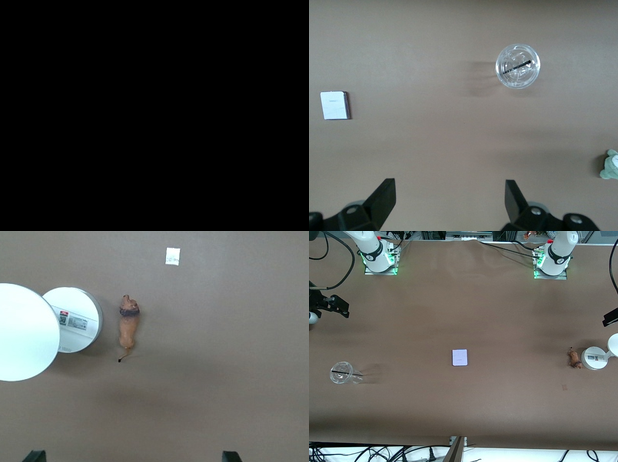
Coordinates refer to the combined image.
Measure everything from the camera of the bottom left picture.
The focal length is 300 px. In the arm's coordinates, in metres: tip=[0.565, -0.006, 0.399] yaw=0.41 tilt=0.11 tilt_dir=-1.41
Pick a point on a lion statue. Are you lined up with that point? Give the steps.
Lion statue: pixel (129, 324)
Going straight down, the gripper lands at: (154, 337)
Gap right in the image ≈ -0.039 m
Gap up in the image ≈ 0.032 m
Image right, in the arm's axes = (cos(yaw), sin(yaw)) = (cos(0.41), sin(0.41)) = (0.917, 0.399)
Image up, in the arm's axes = (-sin(yaw), cos(yaw)) = (-0.399, 0.917)
Move = gap right × image right + gap up × image up = -0.039 × (0.917, 0.399) + 0.032 × (-0.399, 0.917) = (-0.049, 0.014) m
Target = tip + move = (0.565, -0.006) + (-0.049, 0.014) = (0.516, 0.008) m
Length of the move = √((-0.049)² + 0.014²) = 0.051 m
Lined up (within 0.02 m)? 0.051 ≥ 0.02, so no
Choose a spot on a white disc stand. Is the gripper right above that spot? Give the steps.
White disc stand: pixel (6, 332)
Going straight down, the gripper lands at: (154, 337)
Gap right in the image ≈ -0.164 m
Gap up in the image ≈ 0.047 m
Image right, in the arm's axes = (cos(yaw), sin(yaw)) = (cos(0.41), sin(0.41)) = (0.917, 0.399)
Image up, in the arm's axes = (-sin(yaw), cos(yaw)) = (-0.399, 0.917)
Move = gap right × image right + gap up × image up = -0.164 × (0.917, 0.399) + 0.047 × (-0.399, 0.917) = (-0.169, -0.022) m
Target = tip + move = (0.565, -0.006) + (-0.169, -0.022) = (0.396, -0.028) m
Length of the move = √((-0.169)² + (-0.022)²) = 0.170 m
Lined up (within 0.02 m)? 0.170 ≥ 0.02, so no
